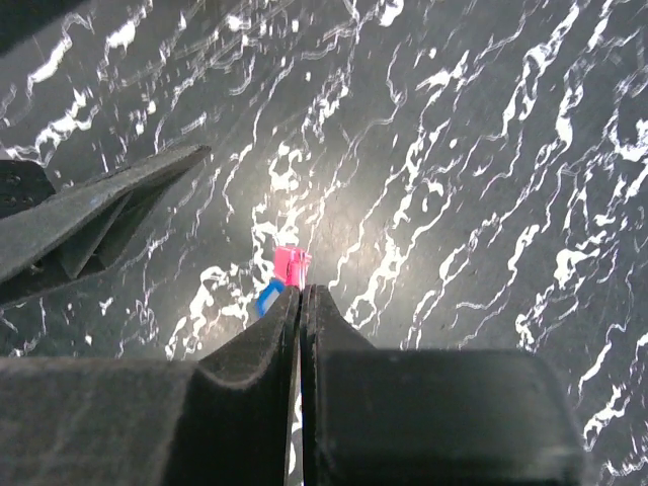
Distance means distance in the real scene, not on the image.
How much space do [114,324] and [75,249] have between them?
229 mm

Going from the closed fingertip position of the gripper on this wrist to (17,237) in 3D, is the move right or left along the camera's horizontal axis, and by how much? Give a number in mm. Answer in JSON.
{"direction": "left", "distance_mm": 90}

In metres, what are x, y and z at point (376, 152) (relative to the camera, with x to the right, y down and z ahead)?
(0.050, -0.091, 0.385)

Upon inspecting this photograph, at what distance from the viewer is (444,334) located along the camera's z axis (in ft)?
1.303

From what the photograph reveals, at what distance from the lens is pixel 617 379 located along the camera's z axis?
42.1 centimetres

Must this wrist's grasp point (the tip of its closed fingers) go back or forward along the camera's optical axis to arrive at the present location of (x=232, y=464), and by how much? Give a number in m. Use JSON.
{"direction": "back", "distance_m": 0.094}

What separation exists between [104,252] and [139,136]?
214 mm

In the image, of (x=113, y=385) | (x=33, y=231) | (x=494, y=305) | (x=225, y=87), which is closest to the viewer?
(x=113, y=385)

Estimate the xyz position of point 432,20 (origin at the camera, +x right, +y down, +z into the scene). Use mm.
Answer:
(106, -222, 388)

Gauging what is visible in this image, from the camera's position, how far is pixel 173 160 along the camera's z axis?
0.156m

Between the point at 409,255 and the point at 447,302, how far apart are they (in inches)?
2.40

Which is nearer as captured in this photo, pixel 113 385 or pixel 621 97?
pixel 113 385

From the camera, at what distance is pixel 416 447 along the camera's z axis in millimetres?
30

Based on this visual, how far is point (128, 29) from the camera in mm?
356

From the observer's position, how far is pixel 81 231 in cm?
15.9

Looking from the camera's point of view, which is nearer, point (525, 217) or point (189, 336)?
point (189, 336)

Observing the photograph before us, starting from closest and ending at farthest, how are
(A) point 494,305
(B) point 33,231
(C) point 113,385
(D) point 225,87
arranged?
(C) point 113,385 → (B) point 33,231 → (D) point 225,87 → (A) point 494,305

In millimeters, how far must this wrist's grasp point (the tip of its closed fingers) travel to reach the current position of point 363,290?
243

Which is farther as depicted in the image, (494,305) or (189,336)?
(494,305)

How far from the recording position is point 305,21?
1.227ft

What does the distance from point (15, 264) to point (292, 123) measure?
287 mm

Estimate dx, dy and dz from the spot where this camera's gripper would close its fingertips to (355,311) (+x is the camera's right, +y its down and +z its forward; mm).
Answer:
(38, 46, 237)

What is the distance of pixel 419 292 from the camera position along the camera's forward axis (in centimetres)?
39.3

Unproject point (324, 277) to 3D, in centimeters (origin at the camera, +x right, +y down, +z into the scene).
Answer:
(0.0, 3.0, 38.2)

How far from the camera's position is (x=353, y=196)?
0.383 m

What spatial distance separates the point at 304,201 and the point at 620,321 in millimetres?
358

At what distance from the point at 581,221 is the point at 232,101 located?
37.2 cm
